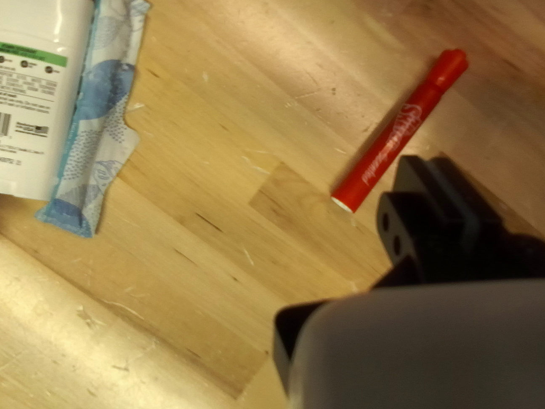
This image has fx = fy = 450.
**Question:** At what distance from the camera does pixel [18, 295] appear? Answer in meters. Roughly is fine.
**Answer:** It's about 0.26 m away.

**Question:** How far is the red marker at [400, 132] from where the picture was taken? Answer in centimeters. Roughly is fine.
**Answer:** About 29 cm from the camera.

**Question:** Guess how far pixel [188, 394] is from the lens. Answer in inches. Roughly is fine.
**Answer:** Close to 11 in.

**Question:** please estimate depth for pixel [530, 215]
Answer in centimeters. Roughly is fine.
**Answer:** Looks like 32 cm.

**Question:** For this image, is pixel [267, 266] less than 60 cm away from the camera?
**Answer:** Yes.

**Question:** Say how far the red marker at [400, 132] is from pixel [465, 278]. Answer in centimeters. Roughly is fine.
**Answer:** roughly 19 cm

